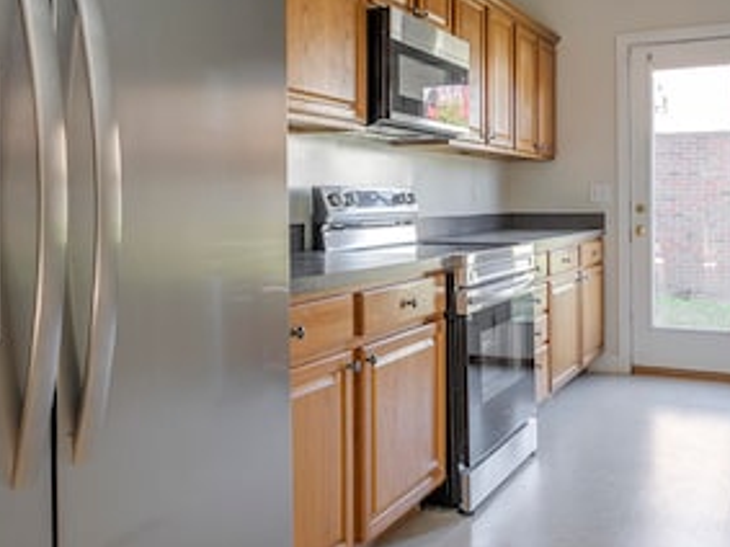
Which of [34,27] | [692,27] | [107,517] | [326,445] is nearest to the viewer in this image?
[34,27]

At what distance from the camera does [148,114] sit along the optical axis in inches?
48.9

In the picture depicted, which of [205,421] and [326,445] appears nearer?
[205,421]

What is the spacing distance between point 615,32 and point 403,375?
3.20 metres

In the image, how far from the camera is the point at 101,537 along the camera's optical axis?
122 cm

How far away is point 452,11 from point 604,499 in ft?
7.04

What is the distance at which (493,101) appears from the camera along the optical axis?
409cm

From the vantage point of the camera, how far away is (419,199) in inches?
164

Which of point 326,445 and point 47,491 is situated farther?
point 326,445

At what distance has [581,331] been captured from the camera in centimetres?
461

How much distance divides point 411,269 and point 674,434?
1.83 meters

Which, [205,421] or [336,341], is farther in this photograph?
[336,341]

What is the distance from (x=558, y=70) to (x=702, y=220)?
4.26 ft

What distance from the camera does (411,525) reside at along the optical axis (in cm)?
283

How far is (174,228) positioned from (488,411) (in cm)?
198

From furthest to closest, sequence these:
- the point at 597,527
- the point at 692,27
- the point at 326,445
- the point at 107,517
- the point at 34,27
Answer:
the point at 692,27 → the point at 597,527 → the point at 326,445 → the point at 107,517 → the point at 34,27

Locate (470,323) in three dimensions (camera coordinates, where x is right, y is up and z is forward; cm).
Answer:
(39, -17, 291)

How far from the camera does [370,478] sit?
2408 millimetres

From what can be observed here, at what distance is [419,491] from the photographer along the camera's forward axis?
2.71 metres

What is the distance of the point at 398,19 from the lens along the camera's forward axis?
9.54 feet

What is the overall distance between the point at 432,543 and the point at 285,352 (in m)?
1.32

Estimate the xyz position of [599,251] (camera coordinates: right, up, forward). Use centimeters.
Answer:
(147, 14, 493)

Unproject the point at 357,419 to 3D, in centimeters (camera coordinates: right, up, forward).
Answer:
(-1, -40, 235)
